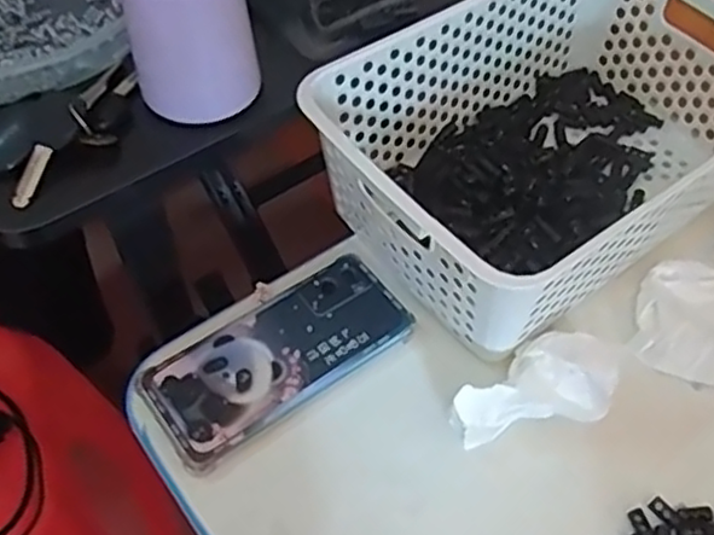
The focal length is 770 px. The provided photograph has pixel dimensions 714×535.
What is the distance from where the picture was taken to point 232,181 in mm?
642

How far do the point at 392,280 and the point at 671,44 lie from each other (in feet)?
1.009

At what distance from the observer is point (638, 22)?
61.6 cm

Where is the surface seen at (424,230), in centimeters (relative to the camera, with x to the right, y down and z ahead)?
(3.8, -2.1, 42.2)

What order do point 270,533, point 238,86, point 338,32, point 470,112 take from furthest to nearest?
point 470,112
point 338,32
point 238,86
point 270,533

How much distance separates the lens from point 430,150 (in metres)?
0.605

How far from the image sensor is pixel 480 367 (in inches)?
19.07

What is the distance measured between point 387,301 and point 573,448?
0.497 ft

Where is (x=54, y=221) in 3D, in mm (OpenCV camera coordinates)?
(-170, -26, 447)

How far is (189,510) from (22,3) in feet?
1.210

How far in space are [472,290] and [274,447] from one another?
15.0 cm

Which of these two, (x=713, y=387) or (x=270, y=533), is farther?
(x=713, y=387)

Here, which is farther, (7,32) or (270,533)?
(7,32)

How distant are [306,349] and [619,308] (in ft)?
0.710

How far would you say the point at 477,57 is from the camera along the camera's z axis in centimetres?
59.0

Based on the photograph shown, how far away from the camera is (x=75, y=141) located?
462 mm

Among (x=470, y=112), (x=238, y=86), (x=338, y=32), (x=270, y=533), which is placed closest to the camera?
(x=270, y=533)

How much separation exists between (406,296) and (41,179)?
0.232 metres

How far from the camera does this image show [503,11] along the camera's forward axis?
1.884 feet

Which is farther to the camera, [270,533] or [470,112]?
[470,112]

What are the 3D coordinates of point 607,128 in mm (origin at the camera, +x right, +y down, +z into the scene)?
(208, -116, 625)

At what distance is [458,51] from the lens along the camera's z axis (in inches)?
22.43

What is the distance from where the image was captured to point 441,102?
1.929ft
